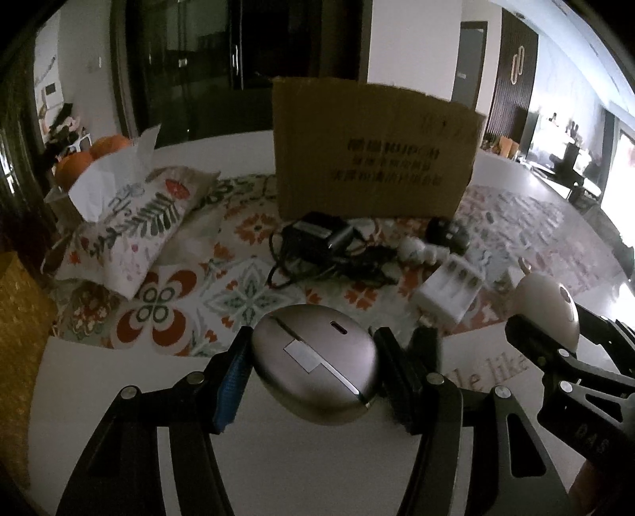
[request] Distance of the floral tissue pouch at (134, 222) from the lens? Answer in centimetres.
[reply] 18.7 centimetres.
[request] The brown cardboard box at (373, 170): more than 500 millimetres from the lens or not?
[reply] No.
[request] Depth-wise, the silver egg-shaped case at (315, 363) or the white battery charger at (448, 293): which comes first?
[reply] The silver egg-shaped case.
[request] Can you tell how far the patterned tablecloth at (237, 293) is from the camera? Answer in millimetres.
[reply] 201 millimetres.
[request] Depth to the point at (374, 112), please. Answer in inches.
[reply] 7.1 inches.
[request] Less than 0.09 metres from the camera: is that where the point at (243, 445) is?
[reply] No.
